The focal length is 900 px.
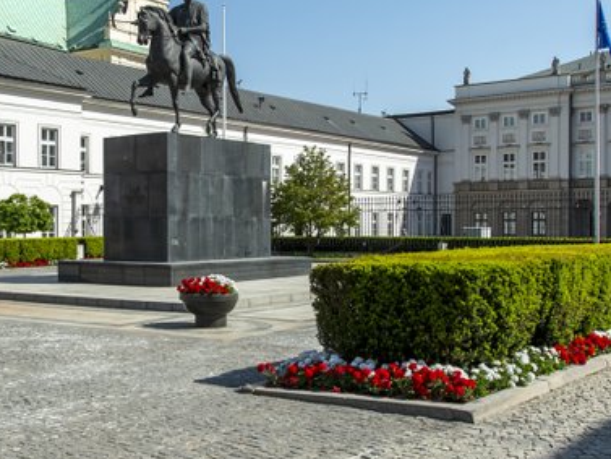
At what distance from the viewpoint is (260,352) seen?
1277 cm

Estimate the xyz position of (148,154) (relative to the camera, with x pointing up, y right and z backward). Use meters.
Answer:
(1.88, -3.98, -22.36)

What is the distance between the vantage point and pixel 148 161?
881 inches

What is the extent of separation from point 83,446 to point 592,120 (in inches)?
3168

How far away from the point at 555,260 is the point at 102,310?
9347mm

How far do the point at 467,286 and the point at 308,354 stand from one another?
1916 millimetres

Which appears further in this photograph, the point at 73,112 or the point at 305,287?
the point at 73,112

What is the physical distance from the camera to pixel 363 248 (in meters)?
47.2

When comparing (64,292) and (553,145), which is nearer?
(64,292)

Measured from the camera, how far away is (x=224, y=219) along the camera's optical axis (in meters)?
24.0

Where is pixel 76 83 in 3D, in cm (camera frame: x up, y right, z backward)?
(865, -1356, -5216)

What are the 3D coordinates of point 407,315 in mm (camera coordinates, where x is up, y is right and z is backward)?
(-935, 1070, -9983)

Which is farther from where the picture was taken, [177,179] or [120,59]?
[120,59]

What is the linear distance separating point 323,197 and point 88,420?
133ft

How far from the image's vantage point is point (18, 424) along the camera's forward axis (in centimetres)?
791

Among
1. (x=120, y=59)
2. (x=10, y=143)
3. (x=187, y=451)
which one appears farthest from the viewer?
(x=120, y=59)

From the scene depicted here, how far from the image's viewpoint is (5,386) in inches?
381

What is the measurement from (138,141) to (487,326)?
14.3m

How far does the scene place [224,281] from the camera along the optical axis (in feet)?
49.8

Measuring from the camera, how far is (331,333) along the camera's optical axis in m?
10.4

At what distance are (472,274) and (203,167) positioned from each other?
1405cm

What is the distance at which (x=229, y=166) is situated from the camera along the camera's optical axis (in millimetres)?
24106

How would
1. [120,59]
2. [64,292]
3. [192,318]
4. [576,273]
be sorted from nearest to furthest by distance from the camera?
[576,273]
[192,318]
[64,292]
[120,59]
